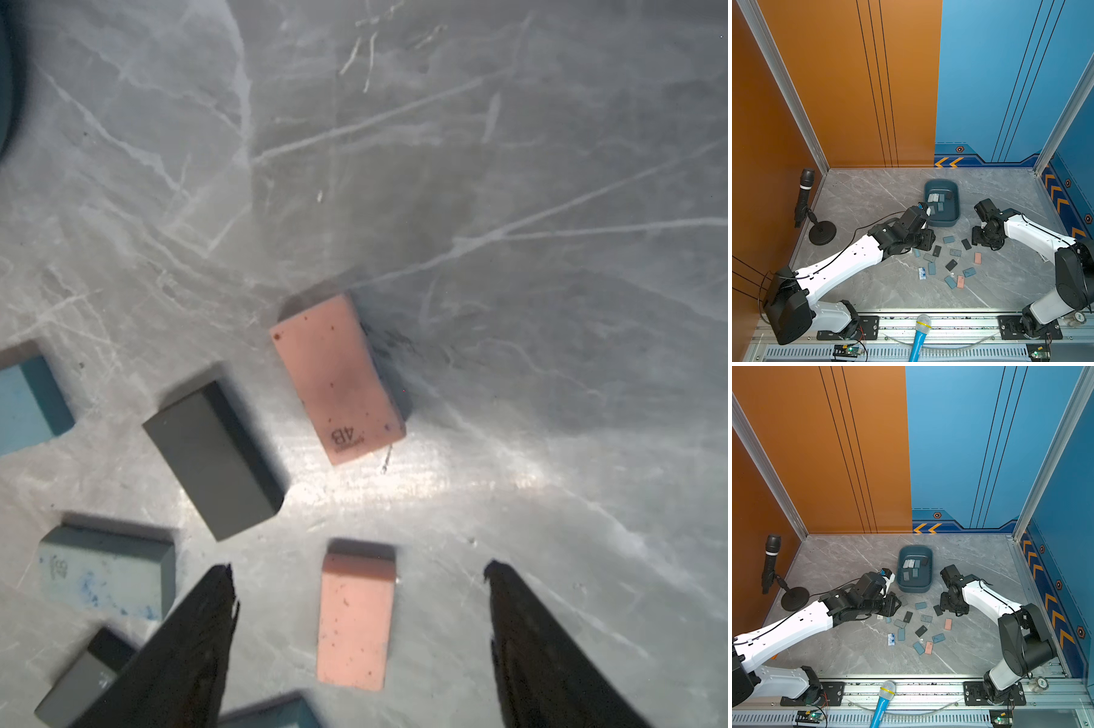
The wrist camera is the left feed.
**Question:** Euclidean distance, fingertips → the pink eraser near (x=355, y=622), in mm? Digits only.
**Answer:** 56

